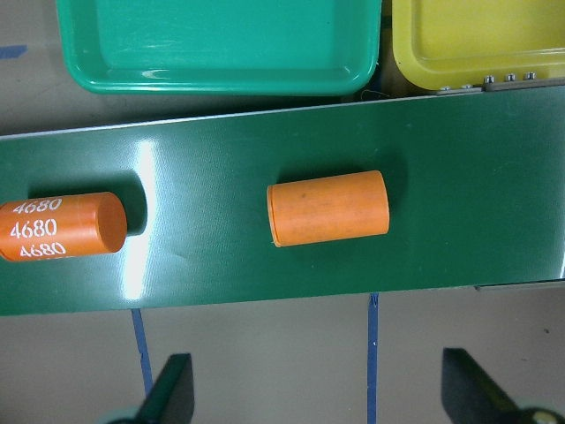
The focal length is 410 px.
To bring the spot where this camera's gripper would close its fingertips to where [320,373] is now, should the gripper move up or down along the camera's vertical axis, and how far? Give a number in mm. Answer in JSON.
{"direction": "down", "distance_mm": 115}

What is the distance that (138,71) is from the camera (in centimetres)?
34.8

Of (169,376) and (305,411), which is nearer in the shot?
(169,376)

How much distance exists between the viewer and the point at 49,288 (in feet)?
1.11

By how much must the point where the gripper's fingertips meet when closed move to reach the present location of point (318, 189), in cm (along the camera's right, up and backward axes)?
(1.0, 7.4, -11.9)

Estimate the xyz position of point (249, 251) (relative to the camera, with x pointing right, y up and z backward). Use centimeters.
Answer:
(-3.1, -3.3, -32.5)

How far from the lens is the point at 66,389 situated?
45.4cm

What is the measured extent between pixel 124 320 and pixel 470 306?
0.35m

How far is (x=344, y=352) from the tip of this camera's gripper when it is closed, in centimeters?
28.7

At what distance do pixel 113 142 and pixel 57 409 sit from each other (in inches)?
13.60

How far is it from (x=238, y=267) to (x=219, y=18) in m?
0.21

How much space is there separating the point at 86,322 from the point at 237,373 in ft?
0.55

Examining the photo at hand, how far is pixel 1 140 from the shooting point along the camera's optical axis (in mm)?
304

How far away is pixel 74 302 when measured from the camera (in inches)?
13.46

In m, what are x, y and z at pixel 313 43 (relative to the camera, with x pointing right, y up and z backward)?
(0.022, 0.138, -0.339)

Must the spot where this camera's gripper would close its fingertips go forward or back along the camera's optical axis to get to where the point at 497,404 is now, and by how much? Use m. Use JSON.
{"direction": "back", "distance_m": 0.050}

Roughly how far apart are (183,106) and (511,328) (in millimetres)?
388

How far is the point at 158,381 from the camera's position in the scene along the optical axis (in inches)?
4.90

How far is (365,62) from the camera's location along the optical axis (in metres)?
0.32

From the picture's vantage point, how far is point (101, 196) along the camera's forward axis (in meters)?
0.29

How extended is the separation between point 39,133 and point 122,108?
0.08 metres

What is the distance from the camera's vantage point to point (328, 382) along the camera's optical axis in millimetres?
440

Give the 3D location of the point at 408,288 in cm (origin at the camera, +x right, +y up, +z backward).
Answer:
(9.7, -6.3, -32.7)

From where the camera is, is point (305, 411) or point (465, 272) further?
point (305, 411)

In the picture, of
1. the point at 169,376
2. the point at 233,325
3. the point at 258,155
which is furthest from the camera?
the point at 233,325

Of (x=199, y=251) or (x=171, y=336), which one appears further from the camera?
(x=171, y=336)

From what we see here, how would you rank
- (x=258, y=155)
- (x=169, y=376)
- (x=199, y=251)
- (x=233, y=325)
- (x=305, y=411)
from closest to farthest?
(x=169, y=376)
(x=258, y=155)
(x=199, y=251)
(x=233, y=325)
(x=305, y=411)
